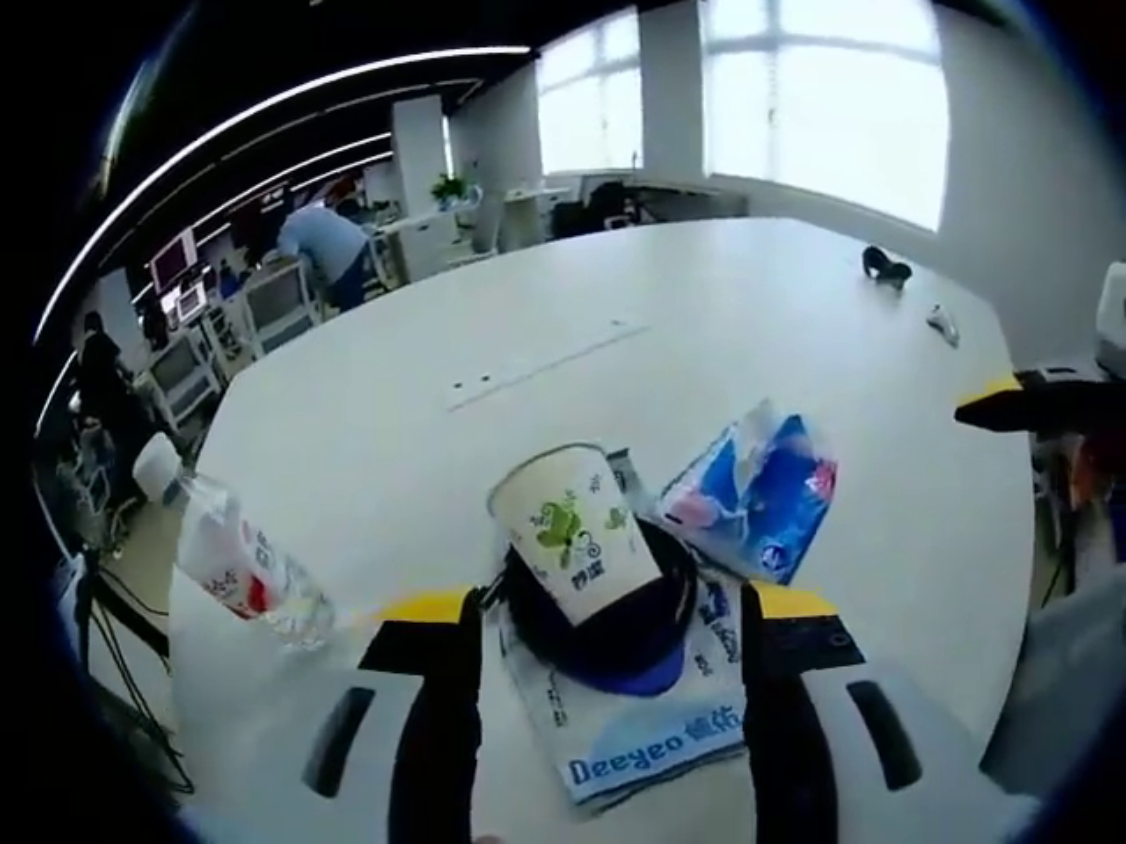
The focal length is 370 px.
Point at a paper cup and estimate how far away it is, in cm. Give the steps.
Pixel: (565, 514)
Opposite edges: (524, 558), (623, 501)
Span in pixels = √((623 − 524)² + (558 − 501)²) = 114 px
Actual span ≈ 5.7 cm
Distance = focal length × actual span ÷ span in pixels = 370 × 5.7 ÷ 114 = 18.5 cm
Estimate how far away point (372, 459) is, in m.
0.32
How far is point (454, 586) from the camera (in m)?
0.22
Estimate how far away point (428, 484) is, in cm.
29.2
